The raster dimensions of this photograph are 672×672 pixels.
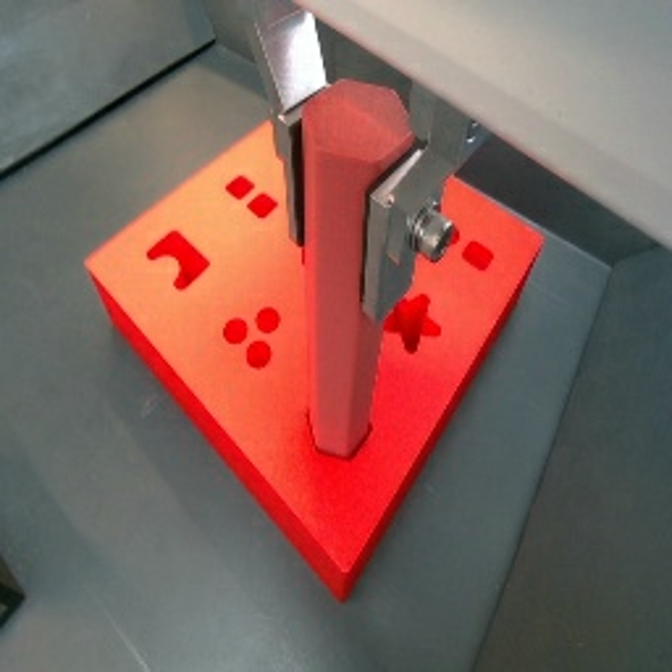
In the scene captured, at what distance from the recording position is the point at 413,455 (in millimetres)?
212

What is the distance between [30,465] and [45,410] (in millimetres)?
30

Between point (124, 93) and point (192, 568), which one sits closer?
point (192, 568)

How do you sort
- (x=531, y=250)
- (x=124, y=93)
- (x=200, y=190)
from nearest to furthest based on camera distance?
(x=531, y=250), (x=200, y=190), (x=124, y=93)

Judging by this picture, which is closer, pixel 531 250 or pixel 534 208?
pixel 531 250

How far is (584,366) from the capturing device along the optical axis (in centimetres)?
29.2

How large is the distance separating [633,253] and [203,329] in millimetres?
343

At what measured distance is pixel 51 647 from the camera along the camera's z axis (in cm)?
21.2

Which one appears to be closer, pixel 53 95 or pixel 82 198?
pixel 82 198

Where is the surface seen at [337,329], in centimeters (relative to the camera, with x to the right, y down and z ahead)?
(0.4, -0.2, 16.2)

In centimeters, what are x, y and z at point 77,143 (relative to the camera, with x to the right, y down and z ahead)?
(-25.9, -14.9, 41.9)

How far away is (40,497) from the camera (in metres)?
0.248

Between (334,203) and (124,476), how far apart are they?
20.5cm

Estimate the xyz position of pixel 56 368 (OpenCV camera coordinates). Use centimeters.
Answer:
(-19.5, 1.8, 29.1)

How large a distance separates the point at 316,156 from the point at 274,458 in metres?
0.126

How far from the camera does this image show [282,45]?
0.414 ft

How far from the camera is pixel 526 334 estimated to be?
31.3cm

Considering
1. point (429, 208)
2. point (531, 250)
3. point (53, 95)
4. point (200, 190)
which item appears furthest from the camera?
point (53, 95)

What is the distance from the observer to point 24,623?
8.53 inches

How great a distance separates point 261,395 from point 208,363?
3.5 cm

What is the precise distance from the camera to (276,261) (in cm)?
27.5

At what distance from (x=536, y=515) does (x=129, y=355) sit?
0.923 feet

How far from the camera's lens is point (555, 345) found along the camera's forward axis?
1.016 ft
